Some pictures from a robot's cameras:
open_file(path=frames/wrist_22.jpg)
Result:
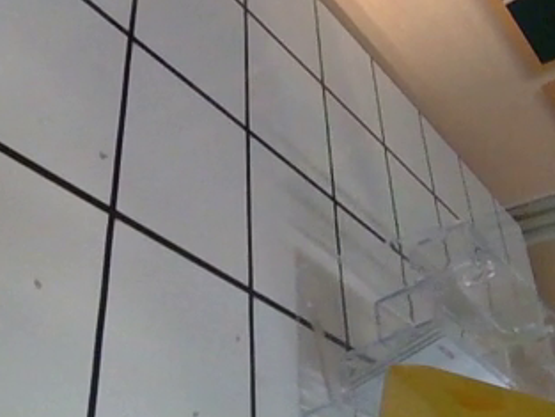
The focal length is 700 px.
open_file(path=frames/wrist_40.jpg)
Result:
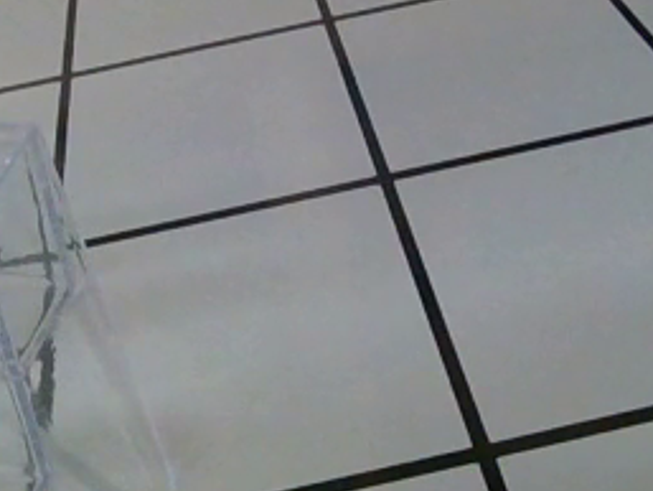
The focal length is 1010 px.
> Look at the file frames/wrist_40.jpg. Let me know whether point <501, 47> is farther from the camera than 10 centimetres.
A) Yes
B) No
A
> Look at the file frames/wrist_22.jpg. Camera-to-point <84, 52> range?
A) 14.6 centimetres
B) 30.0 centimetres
B
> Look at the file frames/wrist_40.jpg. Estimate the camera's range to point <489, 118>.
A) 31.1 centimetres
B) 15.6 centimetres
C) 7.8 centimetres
A
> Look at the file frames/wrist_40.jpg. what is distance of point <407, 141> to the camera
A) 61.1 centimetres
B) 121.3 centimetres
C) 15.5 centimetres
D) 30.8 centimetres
D
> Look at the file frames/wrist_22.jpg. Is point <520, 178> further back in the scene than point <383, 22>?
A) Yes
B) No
A
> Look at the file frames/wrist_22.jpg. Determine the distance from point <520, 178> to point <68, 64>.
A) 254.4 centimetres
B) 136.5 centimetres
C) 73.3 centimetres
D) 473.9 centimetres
C
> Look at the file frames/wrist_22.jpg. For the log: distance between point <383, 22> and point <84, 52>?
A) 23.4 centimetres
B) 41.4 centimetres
B
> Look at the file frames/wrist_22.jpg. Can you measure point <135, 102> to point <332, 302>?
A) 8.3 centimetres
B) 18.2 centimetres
B
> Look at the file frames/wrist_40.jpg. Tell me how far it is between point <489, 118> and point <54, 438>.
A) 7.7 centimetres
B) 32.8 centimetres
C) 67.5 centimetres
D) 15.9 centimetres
D
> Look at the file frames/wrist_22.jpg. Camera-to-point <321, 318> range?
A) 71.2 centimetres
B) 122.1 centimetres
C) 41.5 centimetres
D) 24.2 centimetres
C
